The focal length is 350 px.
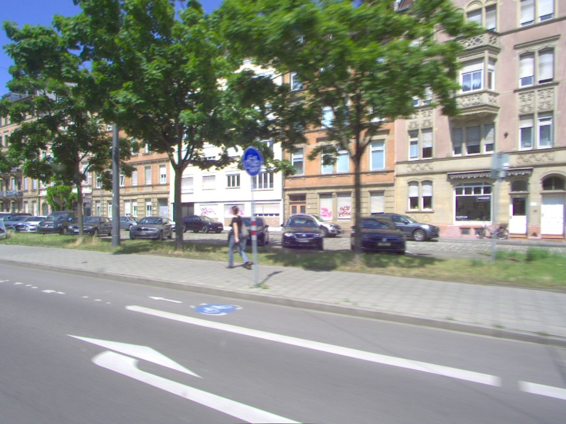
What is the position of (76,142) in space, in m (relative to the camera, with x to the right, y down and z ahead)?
(-10.61, -3.43, 17.64)

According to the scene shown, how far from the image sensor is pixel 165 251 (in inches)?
509

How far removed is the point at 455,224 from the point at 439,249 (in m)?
7.83

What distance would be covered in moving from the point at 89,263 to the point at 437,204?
2127cm

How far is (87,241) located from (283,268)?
11938mm

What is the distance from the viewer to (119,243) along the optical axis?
15.5 meters

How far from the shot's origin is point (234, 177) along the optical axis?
35.3m

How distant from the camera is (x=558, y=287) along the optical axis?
7.42m

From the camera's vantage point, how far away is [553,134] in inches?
812

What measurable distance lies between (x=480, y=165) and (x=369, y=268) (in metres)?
17.4

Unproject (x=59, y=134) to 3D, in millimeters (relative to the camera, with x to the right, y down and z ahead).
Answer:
(-11360, -3784, 17434)

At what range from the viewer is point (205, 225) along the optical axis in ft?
96.1

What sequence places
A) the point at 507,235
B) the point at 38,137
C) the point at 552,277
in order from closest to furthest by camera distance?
1. the point at 552,277
2. the point at 38,137
3. the point at 507,235

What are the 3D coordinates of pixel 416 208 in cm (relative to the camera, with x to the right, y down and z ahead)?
(961, -23, 2532)

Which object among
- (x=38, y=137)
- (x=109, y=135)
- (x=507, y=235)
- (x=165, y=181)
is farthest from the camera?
(x=165, y=181)

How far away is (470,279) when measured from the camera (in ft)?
25.6

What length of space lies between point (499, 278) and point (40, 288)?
34.2ft

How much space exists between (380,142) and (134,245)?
19050 mm

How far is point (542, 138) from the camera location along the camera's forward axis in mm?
21146

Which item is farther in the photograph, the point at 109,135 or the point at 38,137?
the point at 109,135

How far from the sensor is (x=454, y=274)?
8.53 metres

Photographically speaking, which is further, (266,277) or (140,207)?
(140,207)

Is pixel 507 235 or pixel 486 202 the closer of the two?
pixel 507 235
